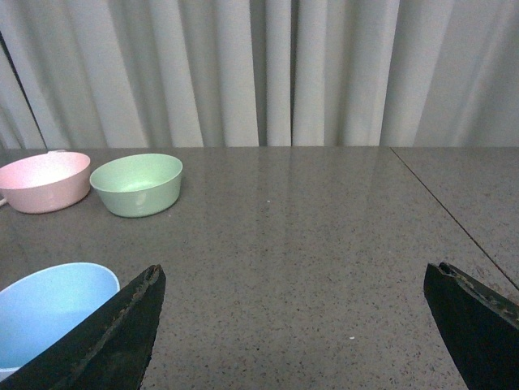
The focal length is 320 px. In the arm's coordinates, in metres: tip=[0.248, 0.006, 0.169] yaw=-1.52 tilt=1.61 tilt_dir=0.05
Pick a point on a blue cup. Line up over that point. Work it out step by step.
Blue cup: at (42, 306)
Going straight down, the gripper lands: below the picture
Error right in the picture: about -0.161 m
Error up in the picture: about 0.080 m
Picture right, in the arm's axes = (cos(yaw), sin(yaw)) = (cos(-1.52), sin(-1.52)) = (0.051, -0.999)
Picture up, in the arm's axes = (-sin(yaw), cos(yaw)) = (0.999, 0.051)
Move = error right * picture right + error up * picture up = -0.161 * (0.051, -0.999) + 0.080 * (0.999, 0.051) = (0.072, 0.165) m
Target = tip + move = (0.248, 0.006) + (0.072, 0.165) = (0.320, 0.171) m
Distance to move = sqrt(0.072^2 + 0.165^2) = 0.180 m
Lined up already (within 0.02 m)? 0.180 >= 0.02, so no
